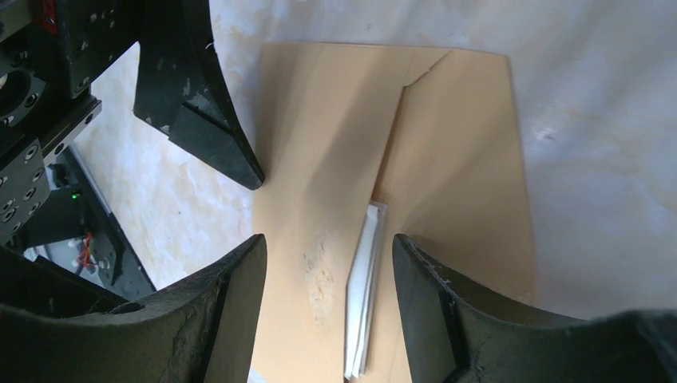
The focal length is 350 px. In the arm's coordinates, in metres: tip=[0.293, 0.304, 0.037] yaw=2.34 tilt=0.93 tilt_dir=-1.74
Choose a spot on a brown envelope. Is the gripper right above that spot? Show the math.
Brown envelope: pixel (449, 187)
Where the gripper would land: (358, 230)
Gap right in the image ≈ 0.044 m
Gap up in the image ≈ 0.025 m
Image right, in the arm's axes = (cos(yaw), sin(yaw)) = (cos(2.34), sin(2.34)) = (-0.696, 0.718)
Image up, in the arm's axes = (-sin(yaw), cos(yaw)) = (-0.718, -0.696)
Move = gap right × image right + gap up × image up = 0.044 × (-0.696, 0.718) + 0.025 × (-0.718, -0.696) = (-0.049, 0.014) m
Target = tip + move = (0.293, 0.304) + (-0.049, 0.014) = (0.244, 0.318) m
Distance to move = √((-0.049)² + 0.014²) = 0.051 m
Lined up (within 0.02 m)? 0.051 ≥ 0.02, so no
